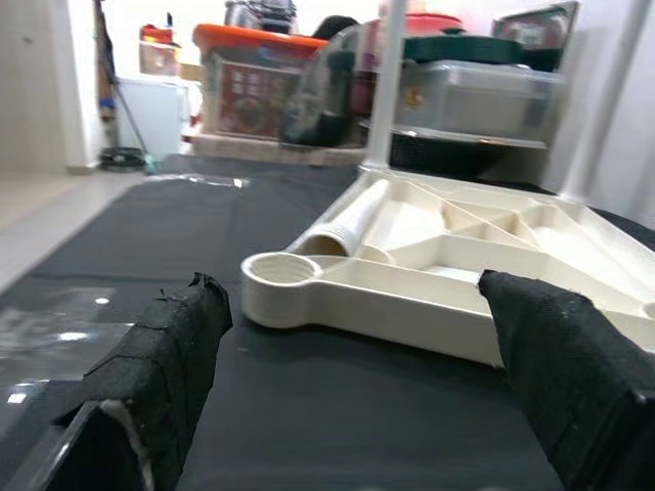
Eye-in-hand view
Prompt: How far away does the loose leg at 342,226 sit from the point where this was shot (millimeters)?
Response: I'd say 360 millimeters.

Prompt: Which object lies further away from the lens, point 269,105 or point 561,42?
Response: point 269,105

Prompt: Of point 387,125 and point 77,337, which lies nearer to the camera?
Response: That would be point 77,337.

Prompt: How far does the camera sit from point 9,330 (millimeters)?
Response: Around 249 millimeters.

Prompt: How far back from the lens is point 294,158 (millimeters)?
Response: Point 294,158 sits about 1193 millimeters away.

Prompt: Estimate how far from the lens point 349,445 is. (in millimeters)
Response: I'd say 198 millimeters.

